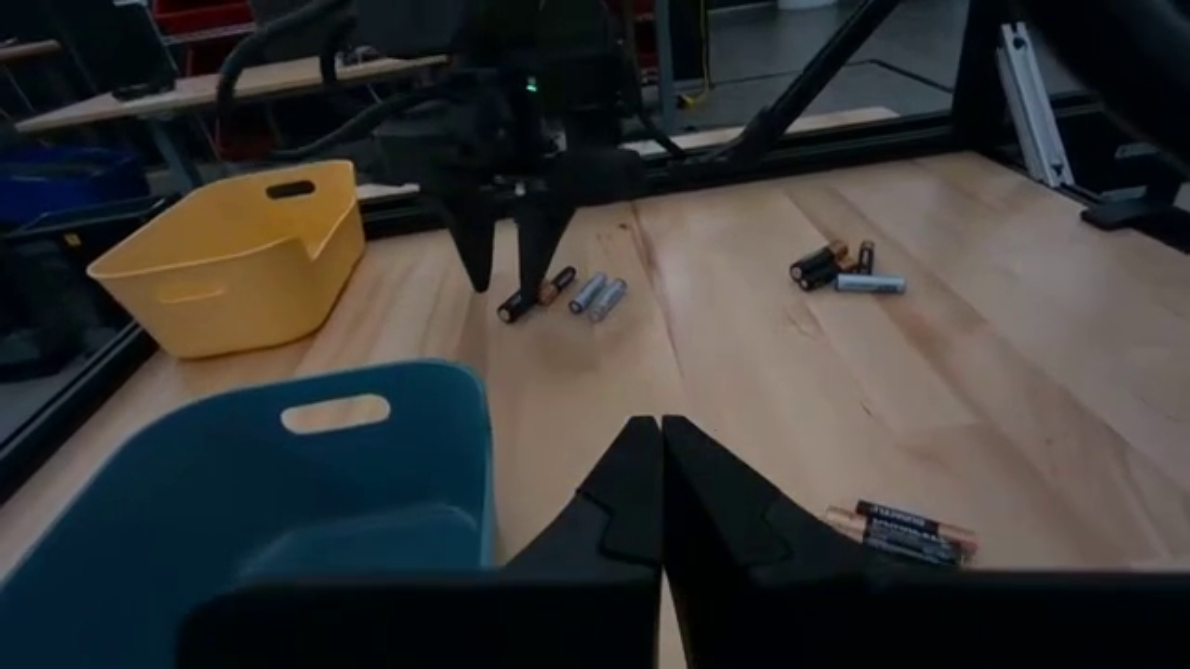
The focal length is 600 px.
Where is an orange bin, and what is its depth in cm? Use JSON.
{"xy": [229, 272], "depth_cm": 38.3}
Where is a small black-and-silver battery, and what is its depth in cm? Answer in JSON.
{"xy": [597, 281], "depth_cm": 43.8}
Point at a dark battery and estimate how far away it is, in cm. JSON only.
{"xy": [514, 307], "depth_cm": 42.4}
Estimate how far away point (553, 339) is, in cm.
39.9
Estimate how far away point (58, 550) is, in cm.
20.0
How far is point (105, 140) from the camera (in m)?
2.824
